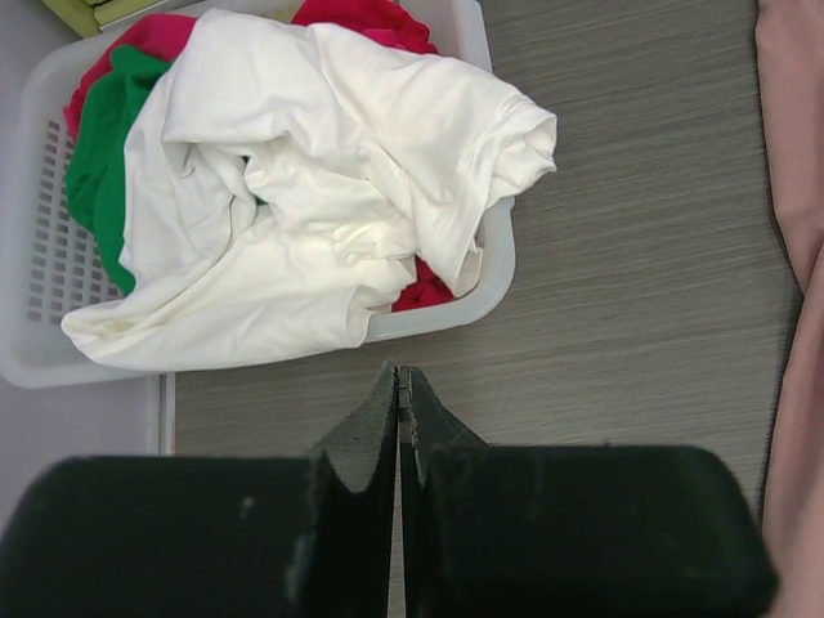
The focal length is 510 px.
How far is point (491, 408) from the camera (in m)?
0.355
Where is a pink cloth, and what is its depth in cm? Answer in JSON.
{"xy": [791, 25], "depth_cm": 36.4}
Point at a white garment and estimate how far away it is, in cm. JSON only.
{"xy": [376, 151], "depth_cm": 27.8}
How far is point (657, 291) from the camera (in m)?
0.349
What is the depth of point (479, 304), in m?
0.265
